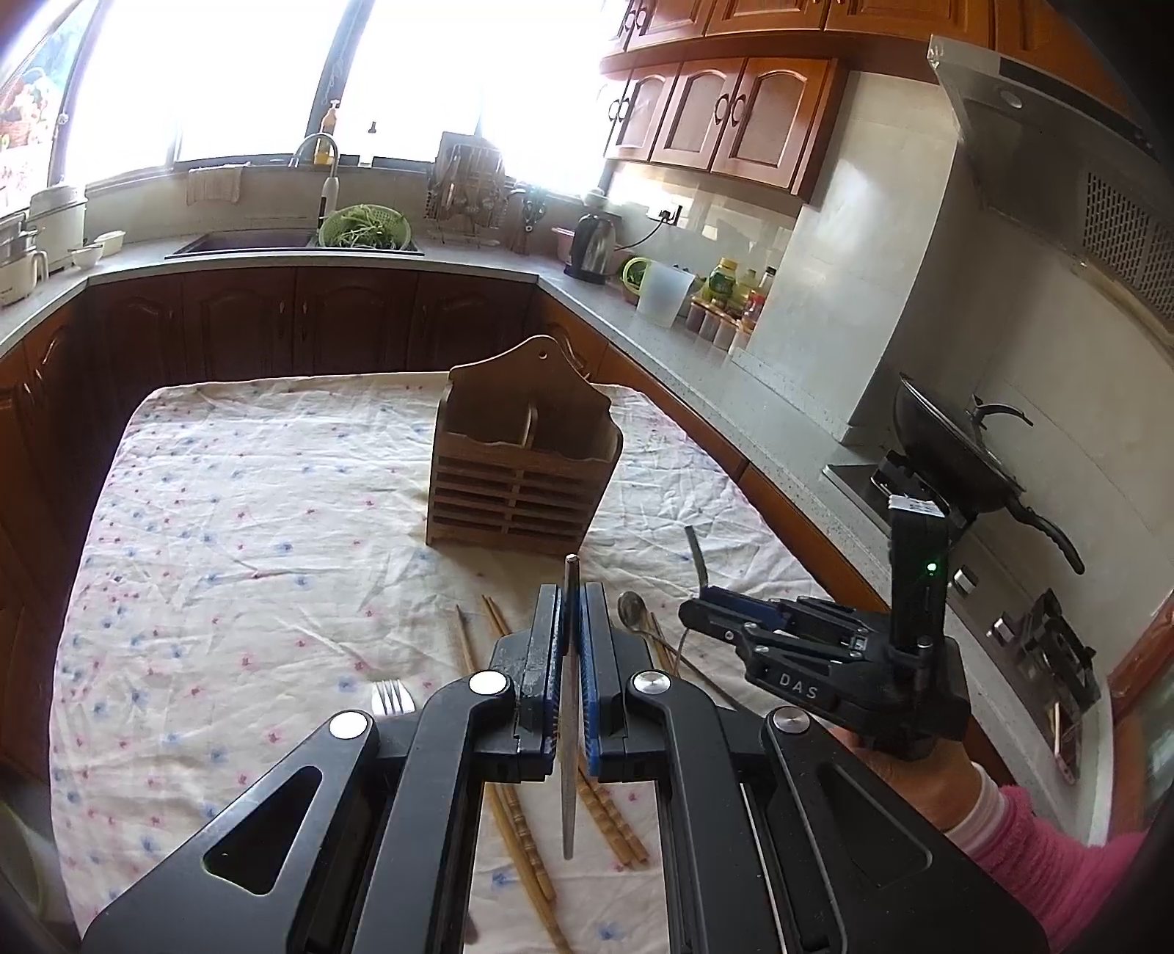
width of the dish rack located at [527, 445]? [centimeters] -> 14.8 cm
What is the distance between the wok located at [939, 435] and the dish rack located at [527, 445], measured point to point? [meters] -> 0.644 m
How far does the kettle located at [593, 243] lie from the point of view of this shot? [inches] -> 53.2 in
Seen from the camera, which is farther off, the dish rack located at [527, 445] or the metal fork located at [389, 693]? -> The dish rack
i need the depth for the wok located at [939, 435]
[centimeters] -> 52.7 cm
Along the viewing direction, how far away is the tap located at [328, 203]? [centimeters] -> 119.0 cm
